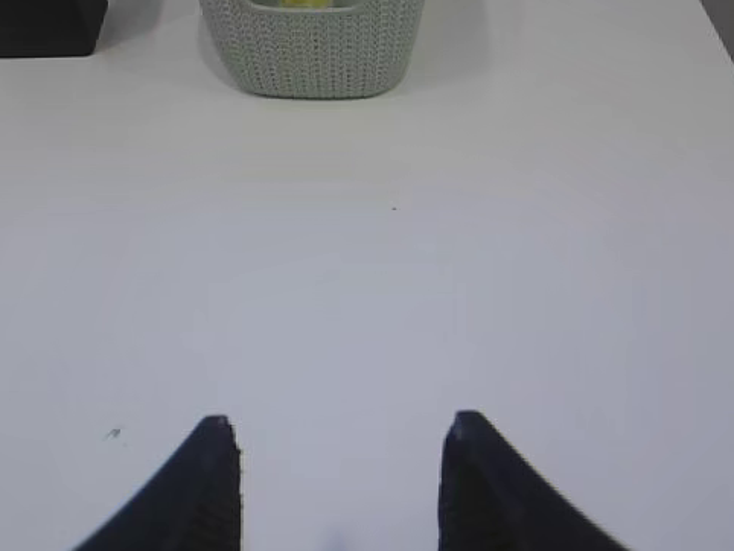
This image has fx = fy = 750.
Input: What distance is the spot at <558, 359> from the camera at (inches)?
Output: 15.1in
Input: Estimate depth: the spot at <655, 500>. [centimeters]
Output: 33.9cm
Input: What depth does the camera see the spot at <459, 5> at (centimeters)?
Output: 58.4cm
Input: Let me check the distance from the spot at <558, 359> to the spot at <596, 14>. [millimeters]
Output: 316mm
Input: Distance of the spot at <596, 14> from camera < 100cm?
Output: Yes
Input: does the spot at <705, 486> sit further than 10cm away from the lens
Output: Yes
